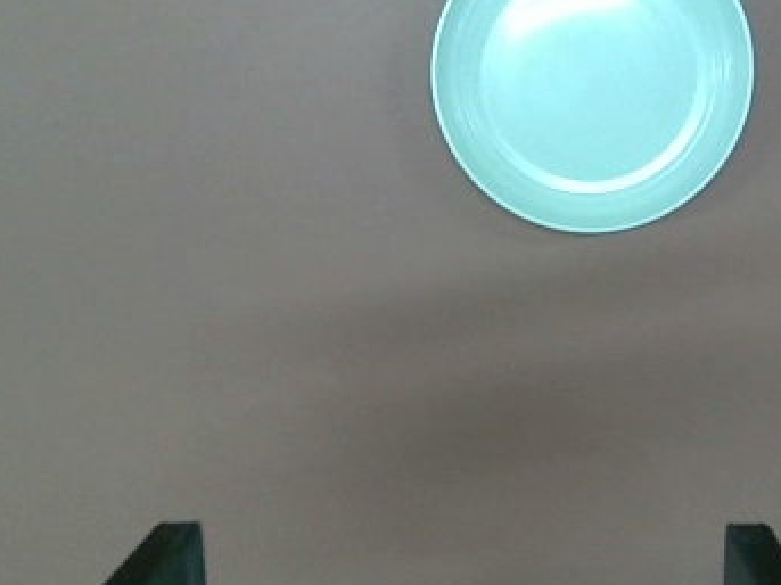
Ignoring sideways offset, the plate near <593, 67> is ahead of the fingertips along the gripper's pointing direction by 406 mm.
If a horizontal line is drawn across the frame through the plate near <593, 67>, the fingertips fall below it.
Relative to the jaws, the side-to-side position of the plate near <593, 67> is 55 mm right.
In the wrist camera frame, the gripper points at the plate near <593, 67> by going up.
